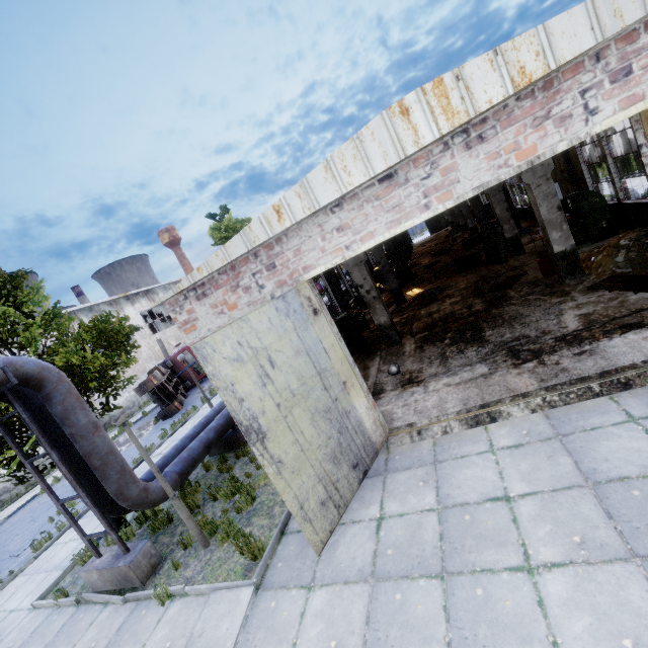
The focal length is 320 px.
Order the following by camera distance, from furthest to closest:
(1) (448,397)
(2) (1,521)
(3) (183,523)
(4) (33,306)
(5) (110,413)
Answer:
(5) (110,413) > (2) (1,521) > (4) (33,306) > (3) (183,523) > (1) (448,397)

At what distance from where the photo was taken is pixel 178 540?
6.98 meters

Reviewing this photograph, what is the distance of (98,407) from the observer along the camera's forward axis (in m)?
25.6

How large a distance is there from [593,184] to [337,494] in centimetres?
1583

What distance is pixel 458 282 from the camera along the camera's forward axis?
53.7 ft

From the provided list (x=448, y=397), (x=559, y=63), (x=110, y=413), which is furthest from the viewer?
(x=110, y=413)

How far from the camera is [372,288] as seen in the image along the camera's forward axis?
11758mm

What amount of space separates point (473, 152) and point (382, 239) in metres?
1.91

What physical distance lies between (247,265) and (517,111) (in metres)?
5.25

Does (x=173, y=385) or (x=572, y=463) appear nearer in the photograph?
(x=572, y=463)

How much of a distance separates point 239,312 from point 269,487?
4248 millimetres

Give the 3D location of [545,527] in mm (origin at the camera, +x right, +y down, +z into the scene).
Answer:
(2758, 2531, 4039)

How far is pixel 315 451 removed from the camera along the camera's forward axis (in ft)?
18.2

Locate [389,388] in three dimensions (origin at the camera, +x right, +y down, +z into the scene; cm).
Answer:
(188, 185, 930)

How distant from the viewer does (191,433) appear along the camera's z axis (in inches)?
409

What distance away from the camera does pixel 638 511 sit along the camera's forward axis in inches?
146

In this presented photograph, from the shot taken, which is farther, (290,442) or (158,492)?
(158,492)

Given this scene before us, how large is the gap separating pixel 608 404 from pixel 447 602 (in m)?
4.03

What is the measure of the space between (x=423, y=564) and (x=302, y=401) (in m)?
2.84

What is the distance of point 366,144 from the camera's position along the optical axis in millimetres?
5254

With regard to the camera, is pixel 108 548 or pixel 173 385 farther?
pixel 173 385

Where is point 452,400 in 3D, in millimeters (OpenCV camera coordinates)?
(2880, 1719, 7285)

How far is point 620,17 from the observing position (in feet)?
13.3
